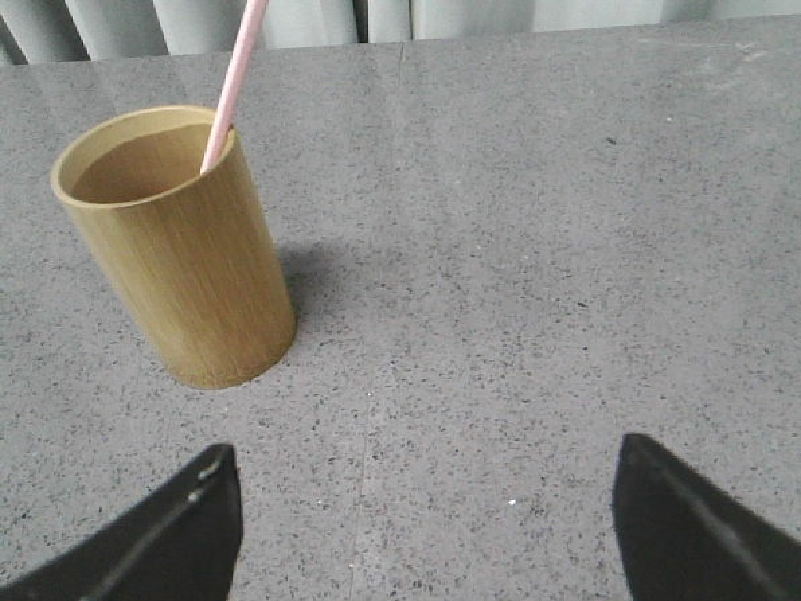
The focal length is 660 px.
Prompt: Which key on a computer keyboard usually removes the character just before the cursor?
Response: Backspace

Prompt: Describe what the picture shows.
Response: A robot or hand-held gripper's two dark fingers reach over a speckled grey surface where a tan cup stands with a thin pink stick in it.

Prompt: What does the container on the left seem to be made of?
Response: It looks like it is made of bamboo.

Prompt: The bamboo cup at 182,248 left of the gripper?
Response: yep

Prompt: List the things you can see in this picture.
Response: Cup, pink stick, speckled grey surface, dark gripper fingers, pale panels

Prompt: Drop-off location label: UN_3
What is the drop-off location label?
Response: UN_3

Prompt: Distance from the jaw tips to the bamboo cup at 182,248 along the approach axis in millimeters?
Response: The bamboo cup at 182,248 is 182 millimeters ahead.

